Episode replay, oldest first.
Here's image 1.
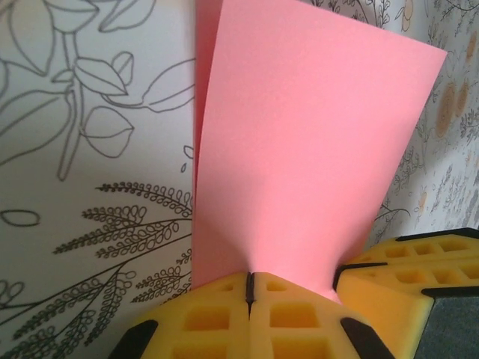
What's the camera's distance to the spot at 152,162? 2.5 in
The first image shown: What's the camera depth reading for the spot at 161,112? 2.4 in
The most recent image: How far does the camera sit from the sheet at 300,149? 3.6 in
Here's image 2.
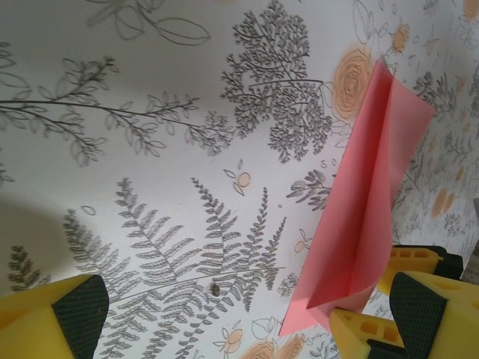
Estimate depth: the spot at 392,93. 7.8 in
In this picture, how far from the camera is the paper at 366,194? 8.7 in
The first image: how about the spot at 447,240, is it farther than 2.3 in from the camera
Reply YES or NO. YES
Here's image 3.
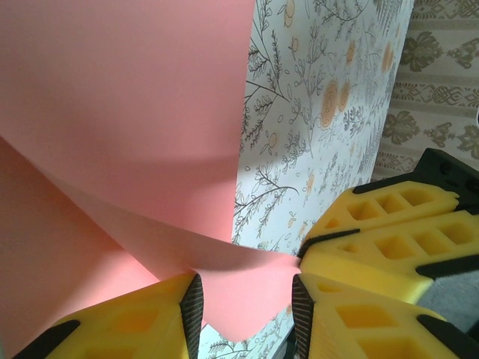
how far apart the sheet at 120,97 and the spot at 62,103 0.6 in
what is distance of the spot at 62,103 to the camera 2.8 in
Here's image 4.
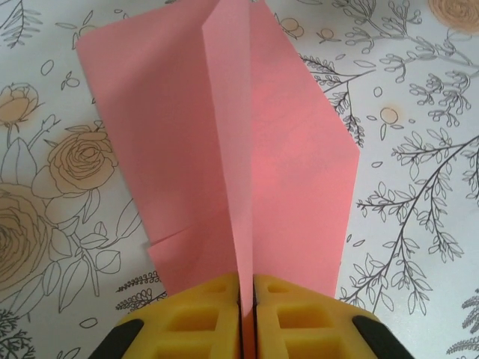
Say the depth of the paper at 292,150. 5.1 in
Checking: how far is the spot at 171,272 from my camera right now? 4.2 in
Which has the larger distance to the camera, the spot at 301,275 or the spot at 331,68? the spot at 331,68
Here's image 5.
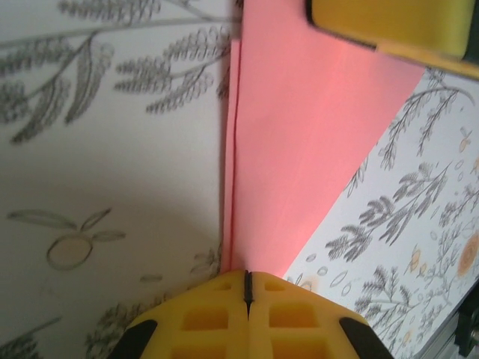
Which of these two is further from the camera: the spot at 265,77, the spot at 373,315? the spot at 373,315
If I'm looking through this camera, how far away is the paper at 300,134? 3.6 in
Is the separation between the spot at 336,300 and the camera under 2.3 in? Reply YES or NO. NO
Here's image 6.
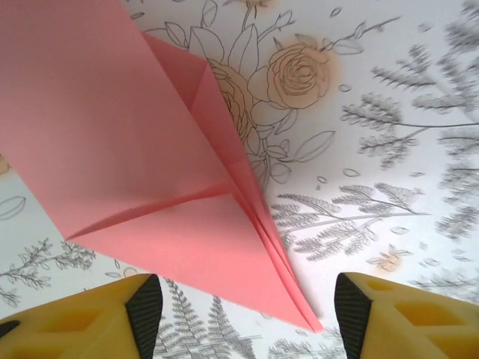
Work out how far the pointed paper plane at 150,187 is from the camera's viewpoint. 5.2 in
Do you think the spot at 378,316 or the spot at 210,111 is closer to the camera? the spot at 378,316
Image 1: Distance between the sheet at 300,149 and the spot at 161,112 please 1.8 in
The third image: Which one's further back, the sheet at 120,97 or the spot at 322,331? the sheet at 120,97
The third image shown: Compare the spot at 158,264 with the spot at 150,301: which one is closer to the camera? the spot at 150,301
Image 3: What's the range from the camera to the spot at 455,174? 5.3 in
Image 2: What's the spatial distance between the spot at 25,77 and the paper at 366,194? 8.4 in
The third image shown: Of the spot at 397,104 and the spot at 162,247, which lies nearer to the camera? the spot at 162,247
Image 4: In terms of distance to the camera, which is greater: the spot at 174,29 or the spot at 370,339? the spot at 174,29
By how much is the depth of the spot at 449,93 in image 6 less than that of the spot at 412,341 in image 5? 3.6 in
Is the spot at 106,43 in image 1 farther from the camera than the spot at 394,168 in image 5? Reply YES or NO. NO
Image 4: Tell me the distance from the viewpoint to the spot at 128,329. 2.4 in
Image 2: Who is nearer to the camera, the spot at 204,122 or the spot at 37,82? the spot at 37,82
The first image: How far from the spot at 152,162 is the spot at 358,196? 3.8 in
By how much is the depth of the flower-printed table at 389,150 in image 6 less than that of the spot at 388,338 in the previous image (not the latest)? 2.2 in
